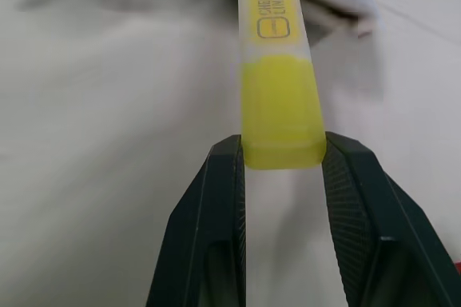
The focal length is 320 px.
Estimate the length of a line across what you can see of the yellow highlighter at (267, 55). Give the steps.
True size ≈ 2.3 cm
Edges: (241, 56), (309, 55)
Size in the image = sqrt((309 - 241)^2 + (56 - 55)^2) = 68 px
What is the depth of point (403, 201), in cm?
6.4
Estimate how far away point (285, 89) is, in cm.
9.6
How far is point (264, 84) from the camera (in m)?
0.098
